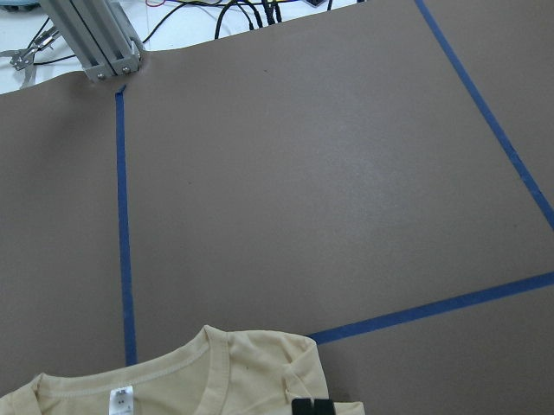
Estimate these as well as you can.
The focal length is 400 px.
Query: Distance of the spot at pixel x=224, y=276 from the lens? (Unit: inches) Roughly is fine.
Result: About 15 in from the camera.
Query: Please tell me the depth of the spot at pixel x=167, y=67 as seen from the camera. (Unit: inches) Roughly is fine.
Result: 20 in or so.
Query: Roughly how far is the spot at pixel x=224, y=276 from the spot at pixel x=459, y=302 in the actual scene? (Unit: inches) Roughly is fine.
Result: About 8 in, straight-line.
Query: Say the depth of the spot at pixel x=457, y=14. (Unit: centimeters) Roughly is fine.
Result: It's about 50 cm away.
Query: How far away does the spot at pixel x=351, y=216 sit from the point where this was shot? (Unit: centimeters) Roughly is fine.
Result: The spot at pixel x=351, y=216 sits about 39 cm away.
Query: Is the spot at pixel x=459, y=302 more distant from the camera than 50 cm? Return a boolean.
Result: false
